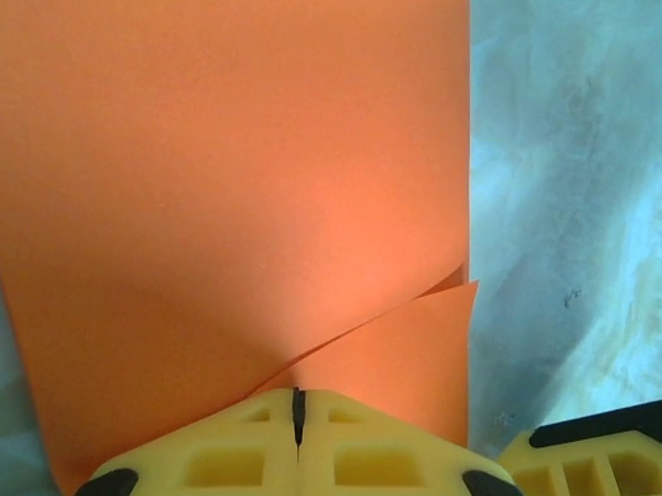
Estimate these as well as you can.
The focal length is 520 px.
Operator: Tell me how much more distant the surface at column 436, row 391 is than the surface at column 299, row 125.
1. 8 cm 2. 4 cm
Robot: 2
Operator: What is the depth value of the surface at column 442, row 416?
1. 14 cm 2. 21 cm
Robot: 1
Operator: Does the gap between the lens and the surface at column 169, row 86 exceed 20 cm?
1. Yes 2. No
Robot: 2
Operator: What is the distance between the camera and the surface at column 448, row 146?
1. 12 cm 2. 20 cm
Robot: 1
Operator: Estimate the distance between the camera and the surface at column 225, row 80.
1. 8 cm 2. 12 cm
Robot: 1
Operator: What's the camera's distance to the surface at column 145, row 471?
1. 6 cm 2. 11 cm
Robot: 1
